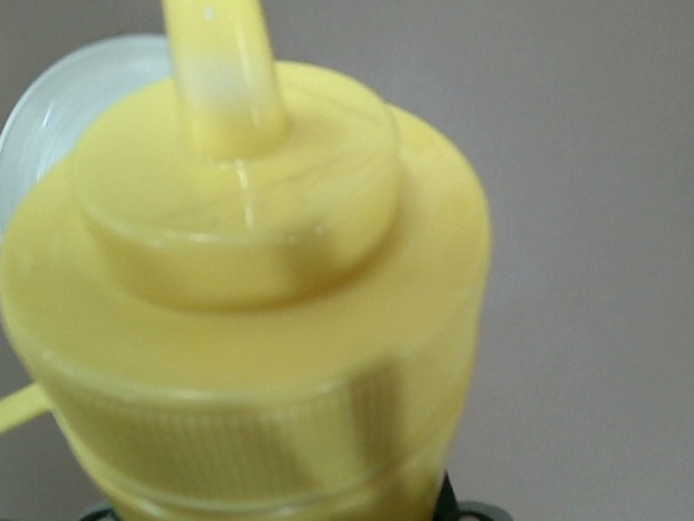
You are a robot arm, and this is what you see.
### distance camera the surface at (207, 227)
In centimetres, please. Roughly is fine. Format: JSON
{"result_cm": 7}

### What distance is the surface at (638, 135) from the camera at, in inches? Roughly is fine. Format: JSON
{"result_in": 15}

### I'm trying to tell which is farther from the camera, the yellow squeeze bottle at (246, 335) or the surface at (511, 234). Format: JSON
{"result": "surface at (511, 234)"}

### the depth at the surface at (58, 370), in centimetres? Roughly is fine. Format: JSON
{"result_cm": 6}

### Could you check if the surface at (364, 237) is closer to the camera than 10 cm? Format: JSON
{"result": true}

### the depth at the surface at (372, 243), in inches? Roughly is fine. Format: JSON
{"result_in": 3}

